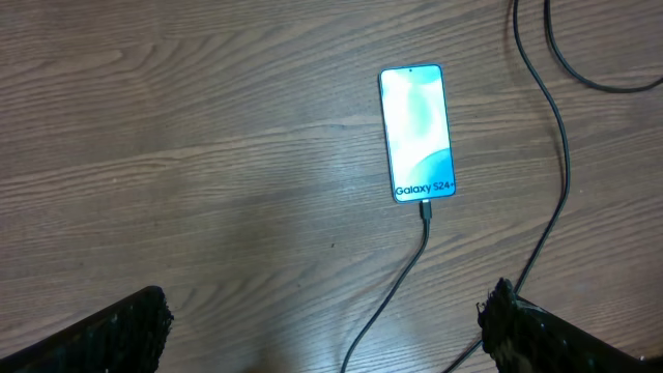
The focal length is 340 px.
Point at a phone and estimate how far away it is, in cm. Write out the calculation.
Position in the image: (410, 83)
Opposite edges: (409, 67), (425, 199)
Size in the image = √((425 - 409)² + (199 - 67)²) = 133 px
Physical size ≈ 15.8 cm
Depth = focal length × physical size / size in the image = 340 × 15.8 / 133 = 40.4 cm
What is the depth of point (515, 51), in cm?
41.3
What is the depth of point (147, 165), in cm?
38.4
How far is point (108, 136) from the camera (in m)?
0.38
